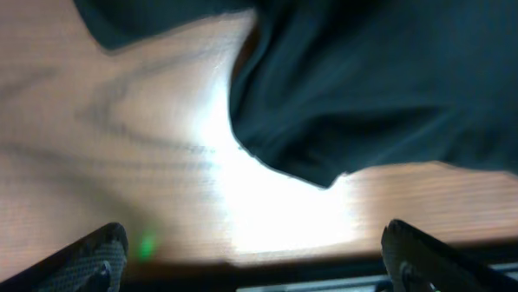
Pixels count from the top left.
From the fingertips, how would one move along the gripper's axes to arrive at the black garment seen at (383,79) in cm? Right: 8.0 cm / up: 2.7 cm / forward: 10.2 cm.
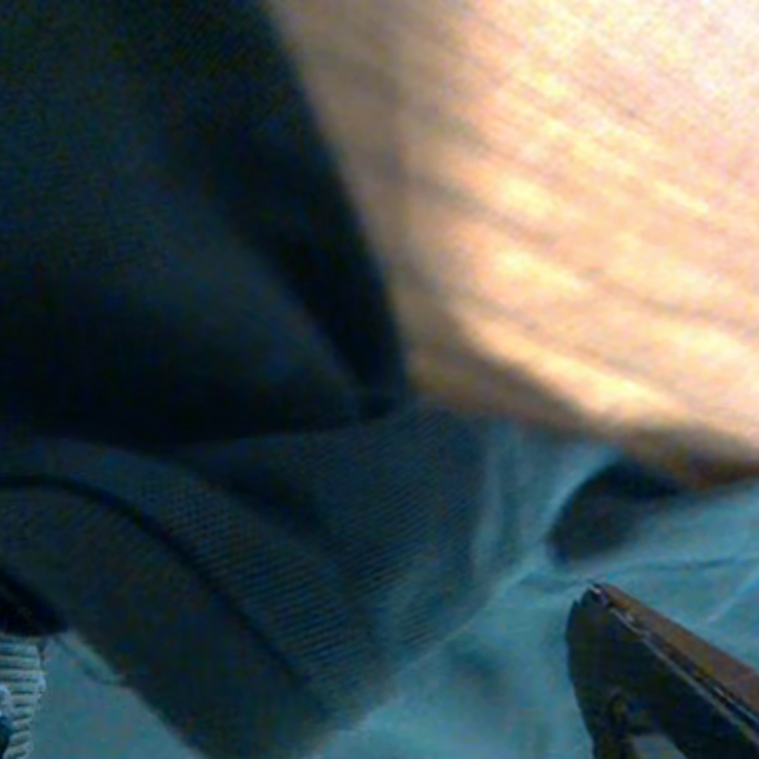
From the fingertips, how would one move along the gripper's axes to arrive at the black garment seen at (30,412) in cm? Left: 4.1 cm / up: 2.2 cm / forward: 2.0 cm.
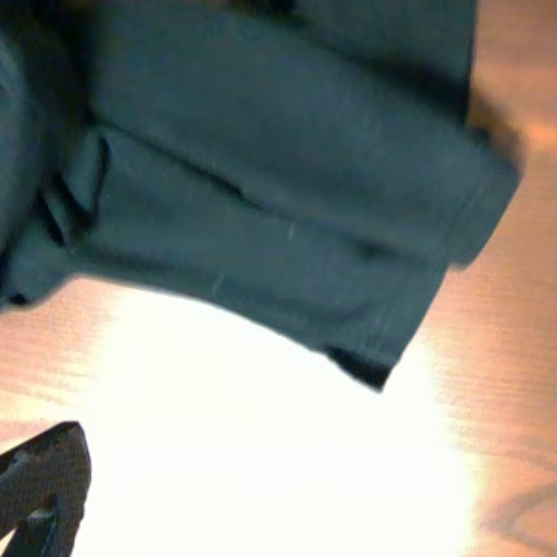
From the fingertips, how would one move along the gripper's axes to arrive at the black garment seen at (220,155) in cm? Left: 5.9 cm / up: 2.0 cm / forward: 19.1 cm.
